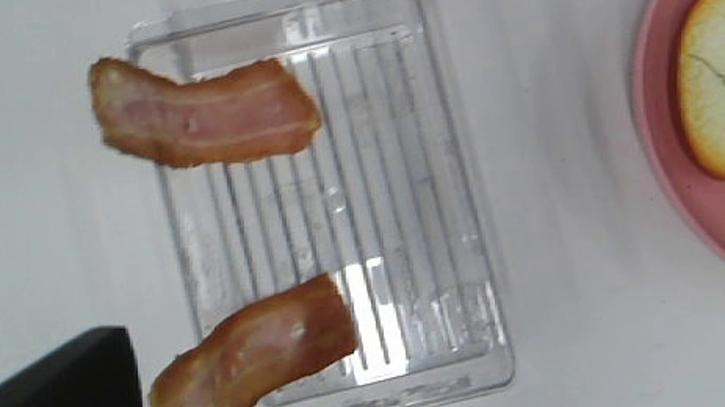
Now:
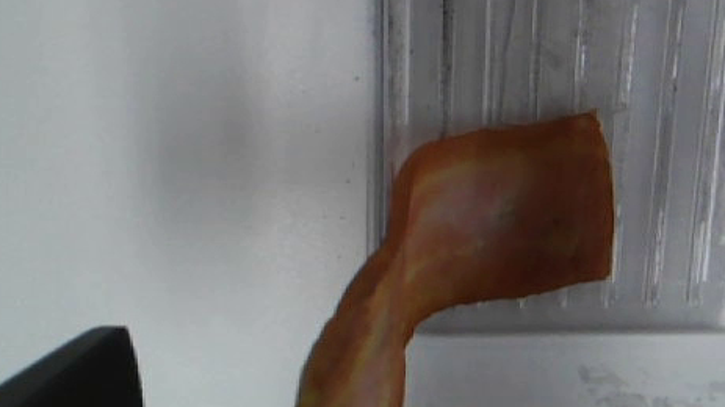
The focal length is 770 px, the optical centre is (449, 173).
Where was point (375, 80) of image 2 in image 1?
[221, 286]
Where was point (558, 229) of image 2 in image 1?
[323, 333]
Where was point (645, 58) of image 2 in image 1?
[344, 242]
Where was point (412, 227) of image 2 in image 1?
[244, 348]
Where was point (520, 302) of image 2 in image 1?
[319, 377]
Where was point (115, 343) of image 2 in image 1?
on the gripper
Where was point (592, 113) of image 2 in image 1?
[326, 273]
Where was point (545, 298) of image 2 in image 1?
[332, 372]
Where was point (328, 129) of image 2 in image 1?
[204, 314]
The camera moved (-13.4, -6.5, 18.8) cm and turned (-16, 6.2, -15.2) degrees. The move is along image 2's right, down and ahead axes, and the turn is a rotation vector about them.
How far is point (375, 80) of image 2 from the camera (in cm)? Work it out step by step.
Match in image 1: (221, 286)
Lens distortion: small
Corrected for the turn = (221, 286) rotated by (16, -6.2, 15.2) degrees = (131, -7)
Disparity in x = 131 − 375 = -244 px
Pixels from centre = 131 − 449 = -318 px
Depth = (focal length × move right − pixels from centre × move ahead) ÷ disparity = (770 × (-13.4) − (-318) × 18.8) ÷ (-244) = (-10318 − (-5978.4)) ÷ (-244) = -4339.6 ÷ (-244) = 17.8 cm
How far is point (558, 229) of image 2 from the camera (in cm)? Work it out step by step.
Match in image 1: (323, 333)
Lens distortion: small
Corrected for the turn = (323, 333) rotated by (16, -6.2, 15.2) degrees = (228, 69)
Disparity in x = 228 − 558 = -330 px
Pixels from centre = 228 − 449 = -221 px
Depth = (focal length × move right − pixels from centre × move ahead) ÷ disparity = (770 × (-13.4) − (-221) × 18.8) ÷ (-330) = (-10318 − (-4154.8)) ÷ (-330) = -6163.2 ÷ (-330) = 18.7 cm
